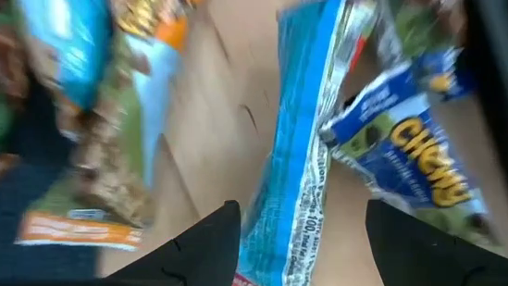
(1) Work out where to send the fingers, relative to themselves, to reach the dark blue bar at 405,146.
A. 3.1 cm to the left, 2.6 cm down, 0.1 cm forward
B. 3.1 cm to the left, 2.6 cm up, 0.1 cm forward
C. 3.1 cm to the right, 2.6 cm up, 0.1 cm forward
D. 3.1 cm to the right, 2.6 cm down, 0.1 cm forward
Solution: C
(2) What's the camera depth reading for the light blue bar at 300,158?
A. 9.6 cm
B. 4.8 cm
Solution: A
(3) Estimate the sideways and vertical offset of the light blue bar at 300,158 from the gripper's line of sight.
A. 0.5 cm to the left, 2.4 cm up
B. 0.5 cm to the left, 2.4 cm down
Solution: A
